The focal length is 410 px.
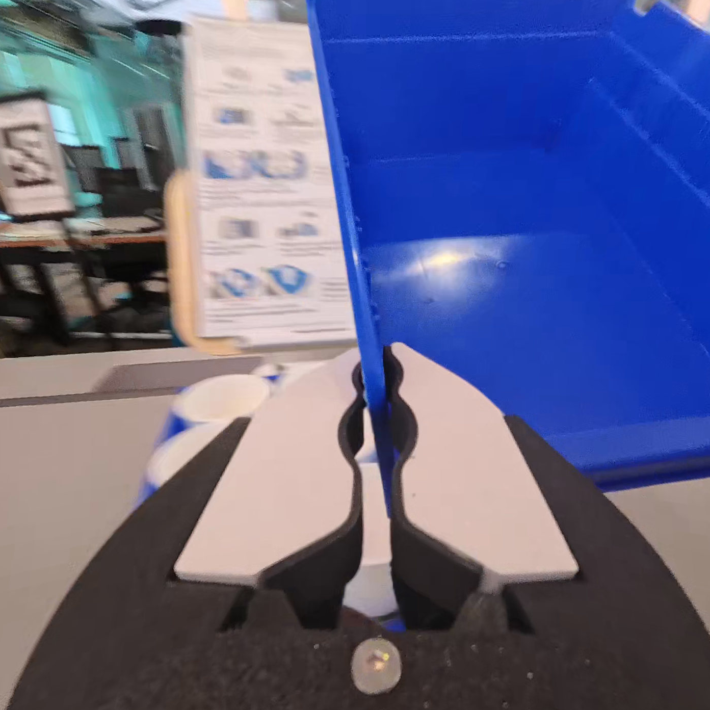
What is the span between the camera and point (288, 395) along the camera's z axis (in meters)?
0.102

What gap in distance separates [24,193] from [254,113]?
104.1cm

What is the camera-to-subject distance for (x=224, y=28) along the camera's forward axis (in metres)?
0.579

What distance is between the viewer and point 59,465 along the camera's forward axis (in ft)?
1.671

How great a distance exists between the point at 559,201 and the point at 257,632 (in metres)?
0.322

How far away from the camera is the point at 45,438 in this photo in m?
0.560

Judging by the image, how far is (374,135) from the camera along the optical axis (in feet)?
1.038

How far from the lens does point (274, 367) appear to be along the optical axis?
687 mm

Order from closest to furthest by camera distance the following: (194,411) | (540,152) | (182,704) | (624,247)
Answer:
1. (182,704)
2. (624,247)
3. (540,152)
4. (194,411)

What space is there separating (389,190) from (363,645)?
303 millimetres

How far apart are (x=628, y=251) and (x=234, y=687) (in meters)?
0.306

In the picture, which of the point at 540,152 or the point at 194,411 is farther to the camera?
the point at 194,411

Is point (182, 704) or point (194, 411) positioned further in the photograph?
point (194, 411)

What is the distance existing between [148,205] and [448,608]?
133.24 inches

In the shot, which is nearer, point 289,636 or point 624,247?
point 289,636

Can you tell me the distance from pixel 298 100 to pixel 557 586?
0.621 metres

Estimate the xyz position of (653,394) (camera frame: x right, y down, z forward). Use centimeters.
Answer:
(15.5, 2.1, 20.1)

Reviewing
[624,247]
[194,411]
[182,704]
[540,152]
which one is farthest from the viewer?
[194,411]

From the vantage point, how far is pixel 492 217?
11.23 inches

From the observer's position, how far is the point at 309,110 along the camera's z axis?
55.2 centimetres

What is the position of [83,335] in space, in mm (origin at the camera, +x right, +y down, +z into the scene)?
(-1727, -116, 2784)

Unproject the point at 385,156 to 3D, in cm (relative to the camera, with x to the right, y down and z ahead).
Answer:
(2.6, -15.3, 32.8)

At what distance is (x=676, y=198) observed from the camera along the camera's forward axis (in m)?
0.232
